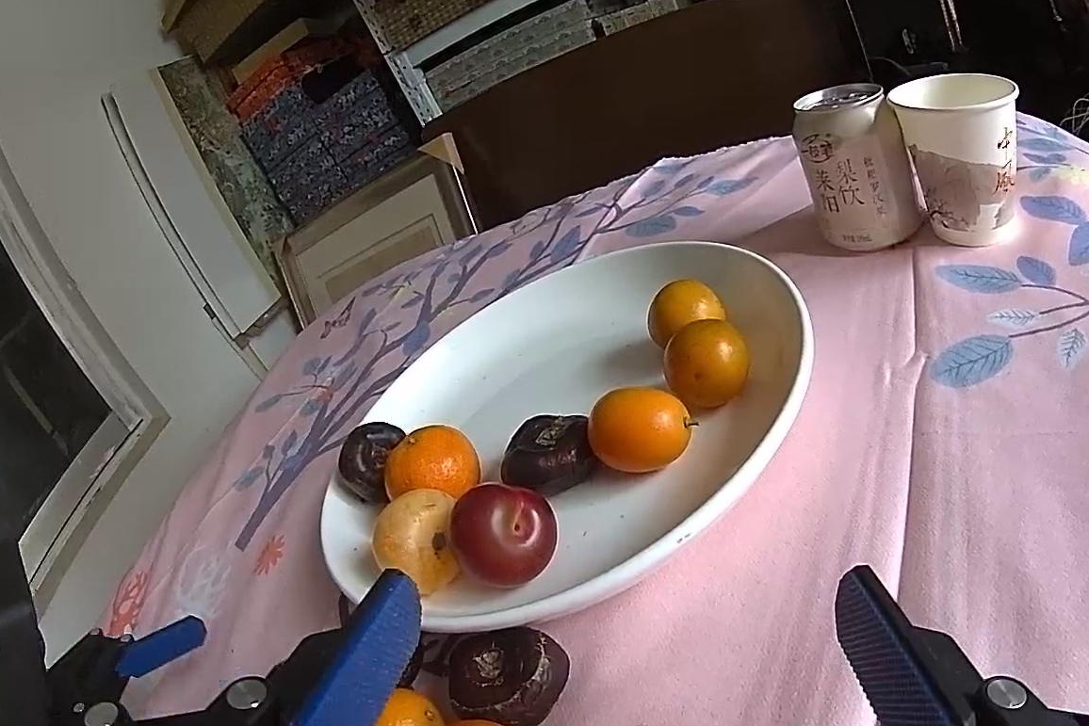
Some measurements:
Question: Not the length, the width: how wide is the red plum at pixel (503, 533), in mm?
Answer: 40 mm

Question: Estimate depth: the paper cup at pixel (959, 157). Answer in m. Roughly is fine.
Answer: 0.23 m

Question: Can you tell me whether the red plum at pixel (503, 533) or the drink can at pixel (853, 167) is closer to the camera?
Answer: the red plum

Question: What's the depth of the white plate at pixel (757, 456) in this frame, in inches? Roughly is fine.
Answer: 7 in

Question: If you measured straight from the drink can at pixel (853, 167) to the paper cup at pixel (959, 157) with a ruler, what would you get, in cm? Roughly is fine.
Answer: 6 cm

